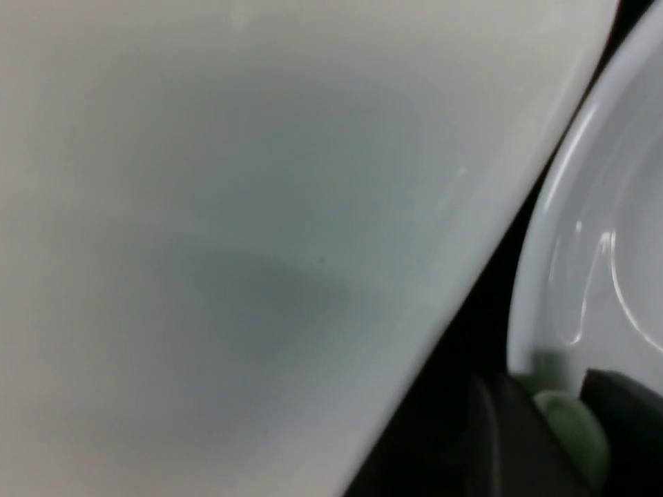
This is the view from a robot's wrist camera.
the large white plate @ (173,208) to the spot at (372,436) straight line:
2.9 inches
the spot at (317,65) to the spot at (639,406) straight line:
3.2 inches
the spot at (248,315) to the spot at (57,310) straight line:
1.6 inches
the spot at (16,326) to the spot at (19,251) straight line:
0.7 inches
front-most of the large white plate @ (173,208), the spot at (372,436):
the large white plate @ (173,208)
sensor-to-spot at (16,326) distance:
5.2 inches
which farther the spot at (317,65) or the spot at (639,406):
the spot at (317,65)
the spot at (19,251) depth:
5.0 inches
